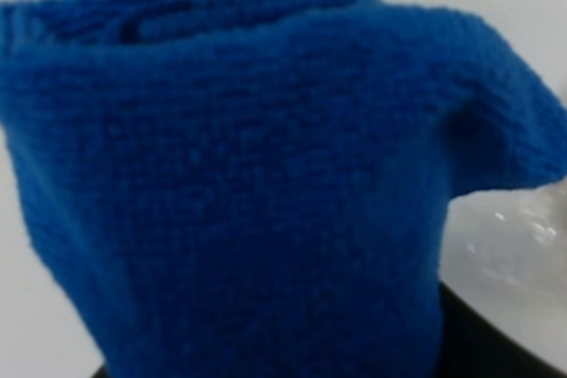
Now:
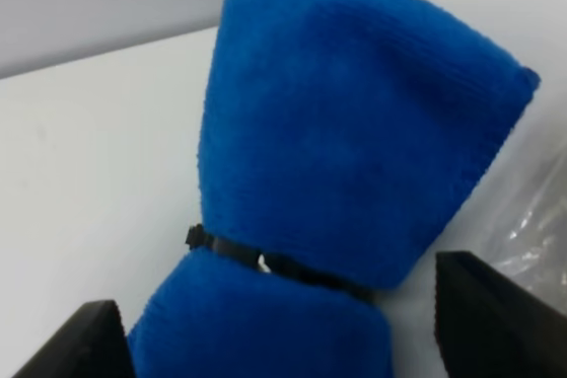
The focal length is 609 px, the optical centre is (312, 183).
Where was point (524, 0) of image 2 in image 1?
out of view
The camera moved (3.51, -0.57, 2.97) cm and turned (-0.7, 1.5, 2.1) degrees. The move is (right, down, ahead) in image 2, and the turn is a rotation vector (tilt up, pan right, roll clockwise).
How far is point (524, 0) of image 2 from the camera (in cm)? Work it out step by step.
Match in image 1: out of view, so can't triangulate
Depth ~ 21.4 cm
